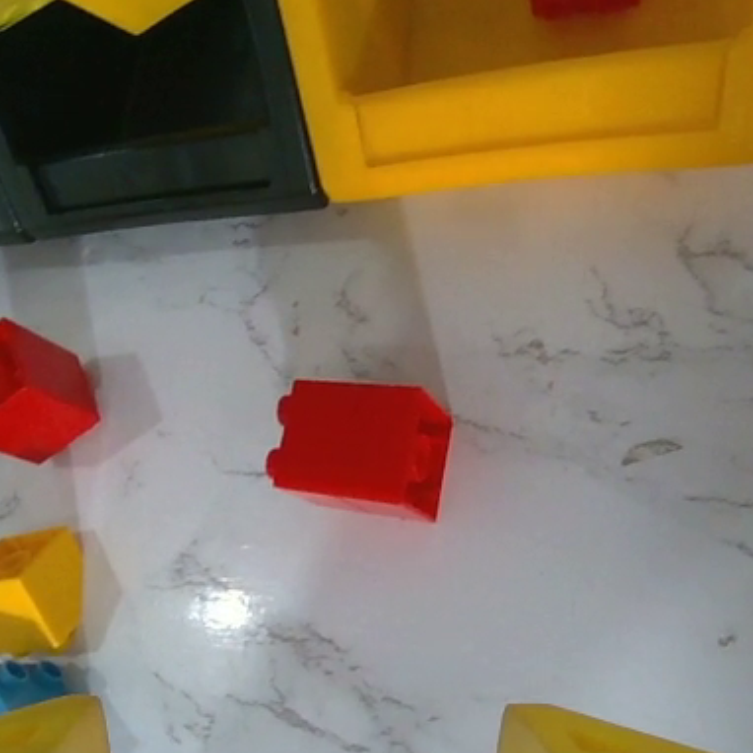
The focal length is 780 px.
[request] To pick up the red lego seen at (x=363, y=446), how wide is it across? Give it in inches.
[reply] 1.3in
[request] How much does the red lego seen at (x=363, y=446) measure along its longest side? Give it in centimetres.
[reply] 4.7cm
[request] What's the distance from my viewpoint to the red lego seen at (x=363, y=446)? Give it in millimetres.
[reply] 205mm
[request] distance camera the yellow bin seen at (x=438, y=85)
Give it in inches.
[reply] 8.1in
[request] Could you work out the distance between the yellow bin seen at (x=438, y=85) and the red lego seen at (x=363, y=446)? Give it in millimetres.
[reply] 98mm
